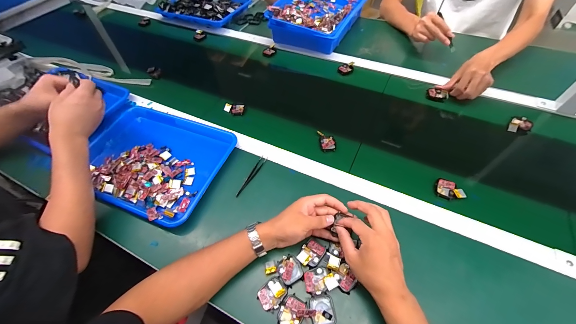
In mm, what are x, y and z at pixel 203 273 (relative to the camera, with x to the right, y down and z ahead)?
(-130, 172, 379)

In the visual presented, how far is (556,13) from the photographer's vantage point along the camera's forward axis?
1.819 metres

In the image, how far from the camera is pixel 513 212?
46.4 centimetres

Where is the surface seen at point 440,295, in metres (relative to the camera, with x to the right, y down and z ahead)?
(0.258, 0.227, 0.415)

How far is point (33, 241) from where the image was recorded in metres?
0.365

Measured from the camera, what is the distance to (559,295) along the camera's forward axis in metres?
0.371

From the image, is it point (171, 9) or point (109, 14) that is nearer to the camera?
point (171, 9)

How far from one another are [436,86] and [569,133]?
1.110 feet

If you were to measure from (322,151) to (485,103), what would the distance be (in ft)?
1.584

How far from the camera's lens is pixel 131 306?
1.138ft

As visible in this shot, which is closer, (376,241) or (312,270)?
(376,241)

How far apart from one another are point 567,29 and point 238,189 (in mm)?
2697

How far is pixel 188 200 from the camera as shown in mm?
507

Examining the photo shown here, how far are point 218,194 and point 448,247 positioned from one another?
17.61 inches

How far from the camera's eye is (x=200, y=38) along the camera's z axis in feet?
2.941

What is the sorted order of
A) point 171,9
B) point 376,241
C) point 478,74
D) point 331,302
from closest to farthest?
1. point 376,241
2. point 331,302
3. point 478,74
4. point 171,9

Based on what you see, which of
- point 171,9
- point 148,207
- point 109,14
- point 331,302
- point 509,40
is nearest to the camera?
point 331,302

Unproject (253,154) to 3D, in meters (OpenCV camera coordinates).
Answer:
(-0.080, -0.017, 0.569)

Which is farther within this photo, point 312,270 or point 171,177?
point 171,177

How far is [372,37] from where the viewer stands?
2.821ft

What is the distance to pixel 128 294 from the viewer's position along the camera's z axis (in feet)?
1.189

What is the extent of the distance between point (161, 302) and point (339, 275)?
27.6 centimetres

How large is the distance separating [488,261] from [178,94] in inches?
36.90
